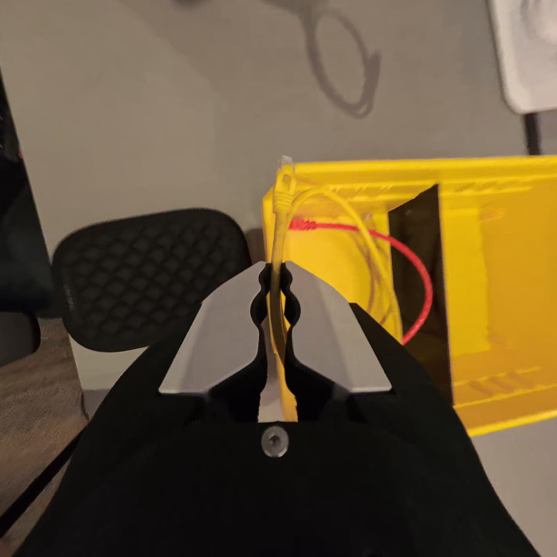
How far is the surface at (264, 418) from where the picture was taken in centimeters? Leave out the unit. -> 26.4
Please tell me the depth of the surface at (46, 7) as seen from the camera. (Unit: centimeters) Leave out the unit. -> 22.5
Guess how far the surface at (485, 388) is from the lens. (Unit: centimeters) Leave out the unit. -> 22.9
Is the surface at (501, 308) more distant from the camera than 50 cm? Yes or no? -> No
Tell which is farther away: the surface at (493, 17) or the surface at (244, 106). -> surface at (493, 17)
